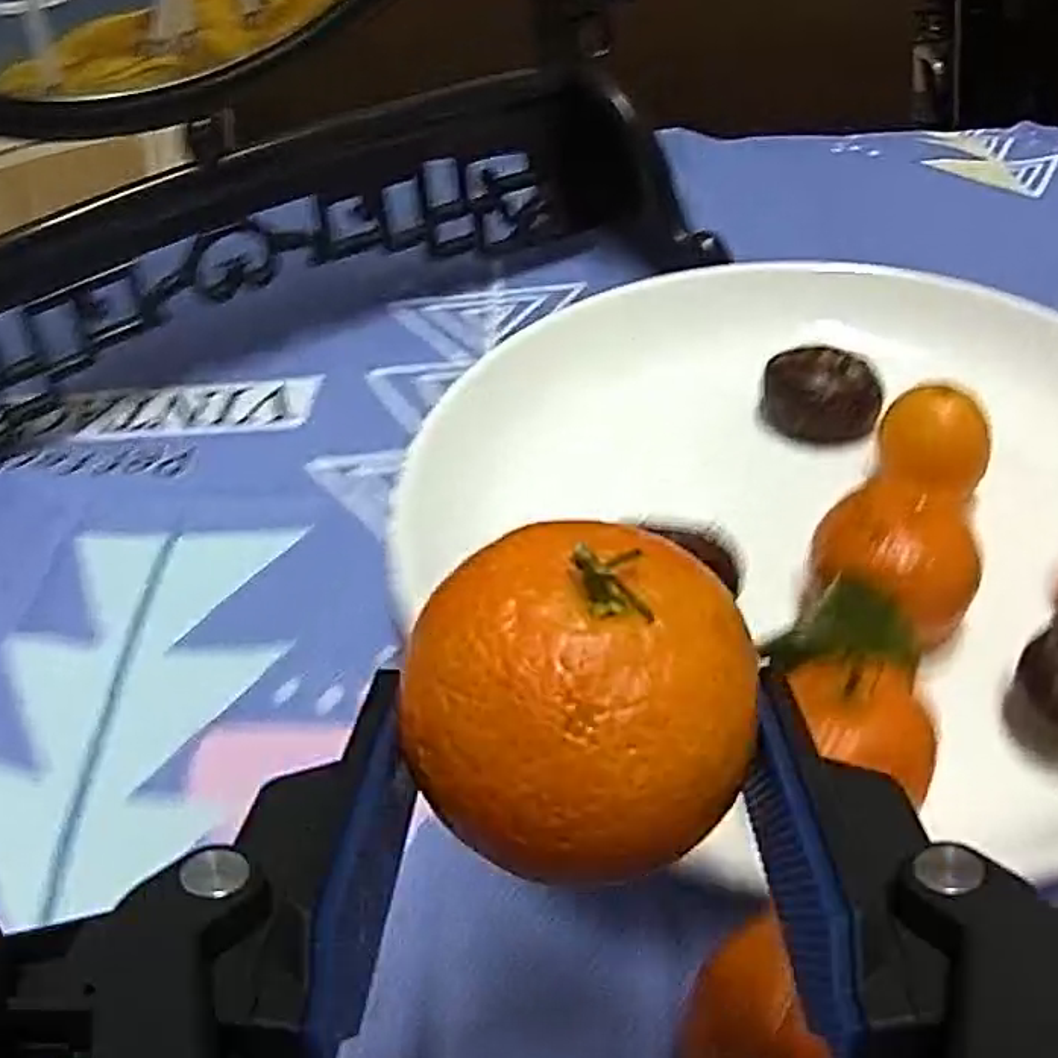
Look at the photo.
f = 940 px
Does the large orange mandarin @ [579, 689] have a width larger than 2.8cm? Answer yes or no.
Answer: yes
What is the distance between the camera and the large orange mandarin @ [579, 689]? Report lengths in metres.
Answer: 0.095m
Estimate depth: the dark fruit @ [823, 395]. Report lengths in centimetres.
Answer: 29.5cm
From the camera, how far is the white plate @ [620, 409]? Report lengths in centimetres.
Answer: 31.9cm
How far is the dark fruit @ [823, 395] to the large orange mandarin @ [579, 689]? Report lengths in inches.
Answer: 8.6in
